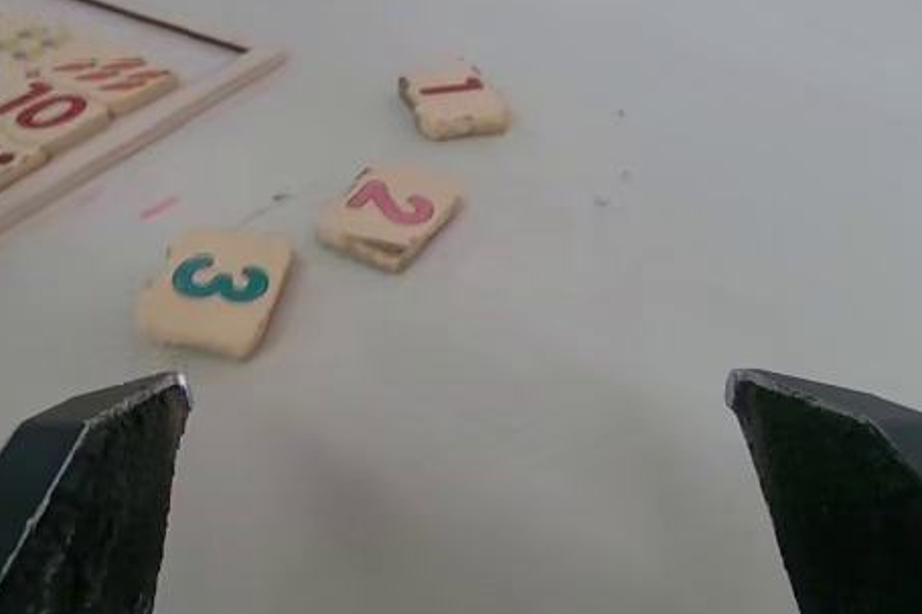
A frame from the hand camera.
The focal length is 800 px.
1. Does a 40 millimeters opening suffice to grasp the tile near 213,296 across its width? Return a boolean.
True
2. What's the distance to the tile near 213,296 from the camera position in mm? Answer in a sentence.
I'd say 172 millimeters.
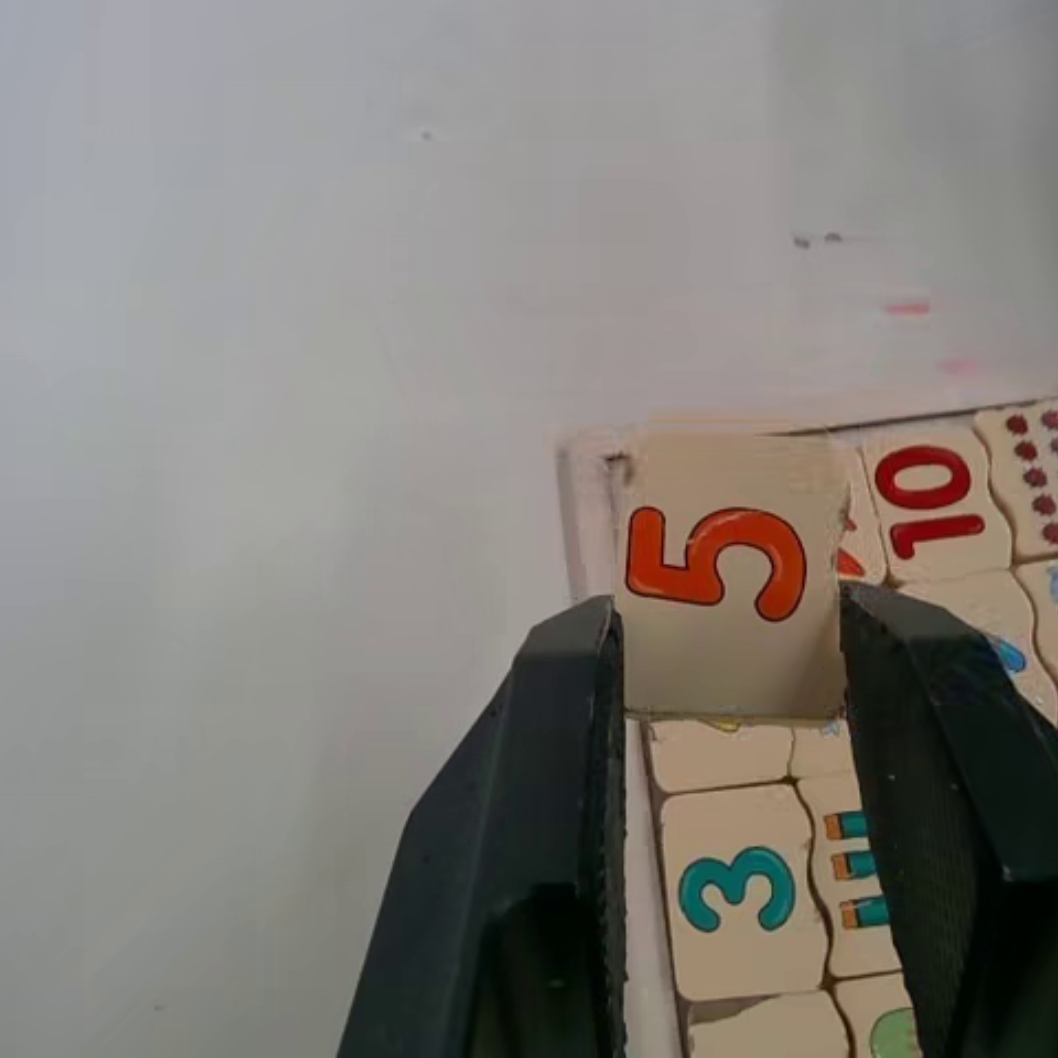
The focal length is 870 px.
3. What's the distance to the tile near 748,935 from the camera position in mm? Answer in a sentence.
I'd say 159 millimeters.
